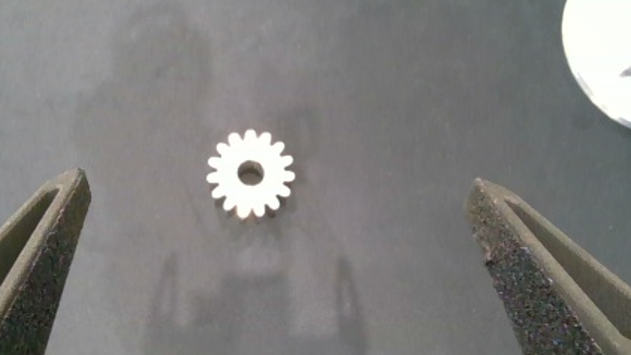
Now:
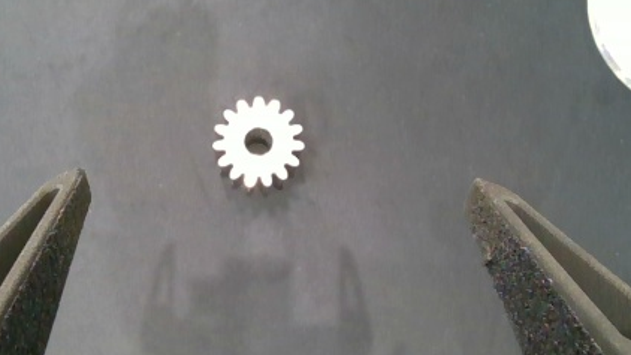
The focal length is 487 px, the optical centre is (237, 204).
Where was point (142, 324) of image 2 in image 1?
[142, 351]
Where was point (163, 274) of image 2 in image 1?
[161, 302]
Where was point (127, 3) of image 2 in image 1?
[123, 41]
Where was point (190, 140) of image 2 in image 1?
[185, 171]
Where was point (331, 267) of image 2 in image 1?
[323, 291]
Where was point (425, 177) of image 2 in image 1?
[412, 202]
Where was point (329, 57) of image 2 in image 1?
[317, 89]
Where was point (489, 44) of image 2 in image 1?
[470, 73]
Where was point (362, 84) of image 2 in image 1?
[350, 114]
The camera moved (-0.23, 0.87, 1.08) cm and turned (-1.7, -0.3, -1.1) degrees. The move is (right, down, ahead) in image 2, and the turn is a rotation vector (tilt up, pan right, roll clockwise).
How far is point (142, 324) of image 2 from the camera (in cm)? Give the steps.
Match in image 1: (142, 351)
Lens distortion: small
With the camera's turn undone = (142, 351) rotated by (1.7, 0.3, 1.1) degrees = (143, 333)
Parallax in y = 333 − 324 = 9 px, too small to triangulate
Depth by eye ≈ 28.9 cm
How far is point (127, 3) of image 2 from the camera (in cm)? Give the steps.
Match in image 1: (123, 41)
Lens distortion: small
With the camera's turn undone = (123, 41) rotated by (1.7, 0.3, 1.1) degrees = (128, 23)
Parallax in y = 23 − 3 = 20 px
Pixels from centre = 23 − 204 = -181 px
Depth = (focal length × move down − pixels from centre × move ahead) ÷ parallax = (487 × 0.87 − (-181) × 1.08) ÷ 20 = (423.69 − (-195.48)) ÷ 20 = 619.17 ÷ 20 = 31.0 cm
